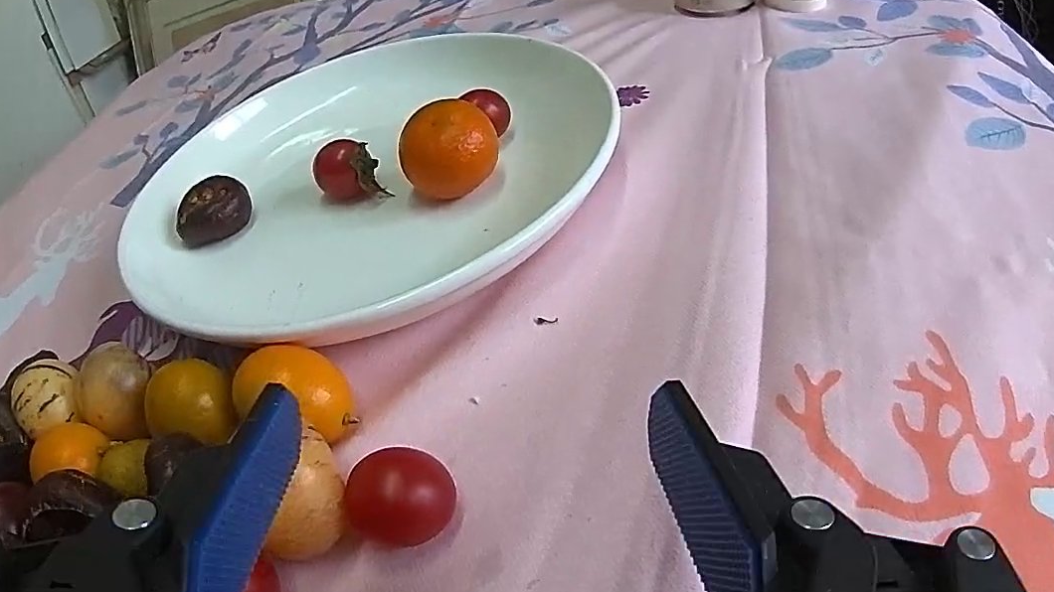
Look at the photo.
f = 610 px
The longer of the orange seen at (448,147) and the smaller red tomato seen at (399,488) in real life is the orange.
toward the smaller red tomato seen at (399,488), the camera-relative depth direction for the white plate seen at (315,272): closer
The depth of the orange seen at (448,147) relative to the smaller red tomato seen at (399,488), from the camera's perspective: farther.
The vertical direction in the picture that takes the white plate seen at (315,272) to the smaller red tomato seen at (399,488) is down.
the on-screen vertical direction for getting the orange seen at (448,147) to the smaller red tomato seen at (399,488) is down
